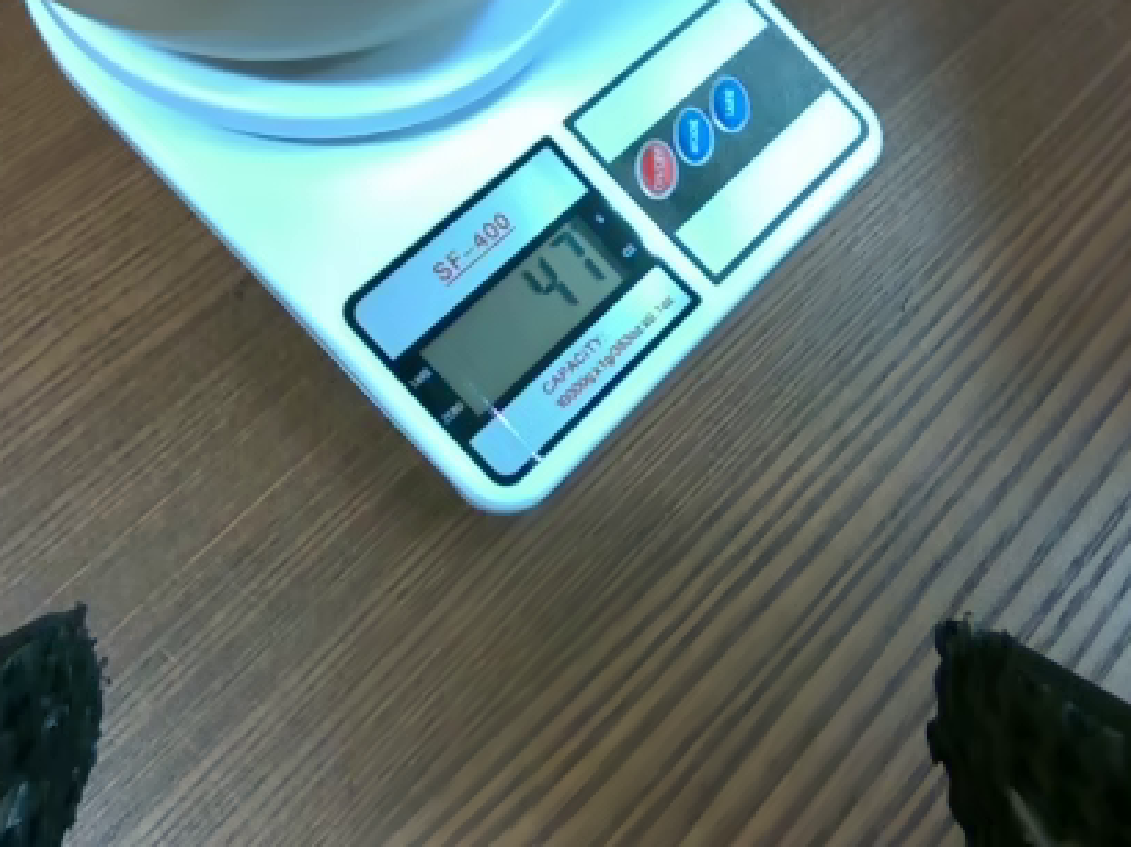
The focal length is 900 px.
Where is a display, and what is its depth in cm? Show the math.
Position in the image: (547, 293)
Opposite edges: (450, 384), (601, 242)
Size in the image = √((601 − 450)² + (384 − 242)²) = 207 px
Physical size ≈ 5.0 cm
Depth = focal length × physical size / size in the image = 900 × 5.0 / 207 = 21.7 cm
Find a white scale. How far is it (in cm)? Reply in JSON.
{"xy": [511, 194], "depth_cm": 21.5}
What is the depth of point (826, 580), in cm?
21.9
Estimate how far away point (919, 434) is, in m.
0.234
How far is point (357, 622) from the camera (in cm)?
20.3
